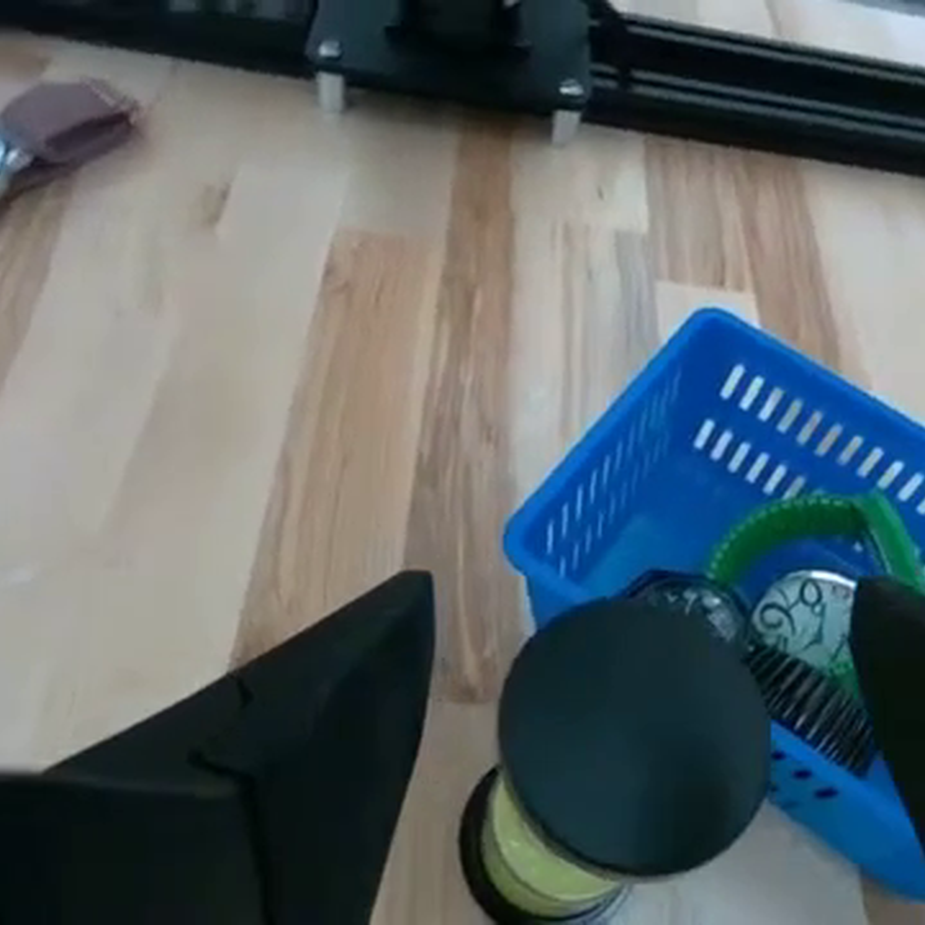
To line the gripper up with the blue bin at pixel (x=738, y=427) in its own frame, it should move 0.046 meters right and 0.029 meters down.
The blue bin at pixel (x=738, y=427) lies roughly 0.176 meters from the fingertips.
